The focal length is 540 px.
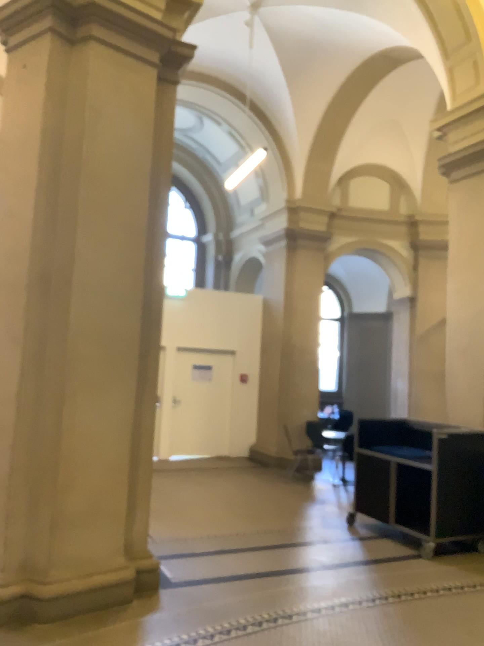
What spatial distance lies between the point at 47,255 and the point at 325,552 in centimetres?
347

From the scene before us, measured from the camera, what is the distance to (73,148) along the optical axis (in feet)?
12.4

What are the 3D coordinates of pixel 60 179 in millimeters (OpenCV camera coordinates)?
(-1254, -950, 3781)

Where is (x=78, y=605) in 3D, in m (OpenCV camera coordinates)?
(-1.07, 1.89, 3.56)

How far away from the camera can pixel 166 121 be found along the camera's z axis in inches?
172

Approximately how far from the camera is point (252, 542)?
16.3 ft

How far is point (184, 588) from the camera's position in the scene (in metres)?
4.01

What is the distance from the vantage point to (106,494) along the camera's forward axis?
3840 millimetres

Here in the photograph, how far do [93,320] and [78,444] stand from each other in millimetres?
855

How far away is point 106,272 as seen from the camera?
154 inches

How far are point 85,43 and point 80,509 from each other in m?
3.27

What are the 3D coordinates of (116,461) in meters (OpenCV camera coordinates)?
(-0.90, 1.05, 3.92)

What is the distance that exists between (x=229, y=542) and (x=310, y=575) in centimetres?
86

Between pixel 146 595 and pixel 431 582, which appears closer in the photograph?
pixel 146 595

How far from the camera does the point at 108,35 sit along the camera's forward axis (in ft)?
12.9

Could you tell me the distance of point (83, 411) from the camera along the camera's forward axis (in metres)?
3.76

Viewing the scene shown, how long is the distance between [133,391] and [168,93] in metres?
2.41

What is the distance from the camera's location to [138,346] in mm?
4008

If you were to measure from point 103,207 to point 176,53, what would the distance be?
1472 mm
